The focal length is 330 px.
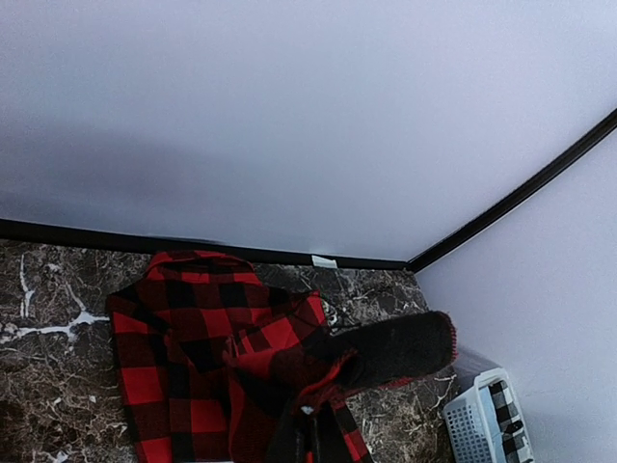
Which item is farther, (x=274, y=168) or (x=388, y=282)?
(x=388, y=282)

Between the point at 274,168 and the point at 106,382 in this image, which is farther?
the point at 274,168

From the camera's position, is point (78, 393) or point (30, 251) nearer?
point (78, 393)

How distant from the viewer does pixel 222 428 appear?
29.3cm

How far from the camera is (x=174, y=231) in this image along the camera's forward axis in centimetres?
42.5

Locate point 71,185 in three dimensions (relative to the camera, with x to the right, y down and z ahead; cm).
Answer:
(-24.2, -5.0, 29.1)

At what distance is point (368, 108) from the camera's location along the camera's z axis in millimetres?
348

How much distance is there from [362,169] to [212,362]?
12.34 inches

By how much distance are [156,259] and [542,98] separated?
62.7cm

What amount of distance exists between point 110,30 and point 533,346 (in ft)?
3.080

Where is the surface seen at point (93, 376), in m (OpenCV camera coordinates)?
(-0.204, 0.142, 0.262)

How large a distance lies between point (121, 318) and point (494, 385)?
78.9 cm

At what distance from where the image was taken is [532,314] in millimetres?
648

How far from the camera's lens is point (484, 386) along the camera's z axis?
627 millimetres

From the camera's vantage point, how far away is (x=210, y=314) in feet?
1.240

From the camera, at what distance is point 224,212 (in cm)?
42.9

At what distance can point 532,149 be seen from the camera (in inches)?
21.64
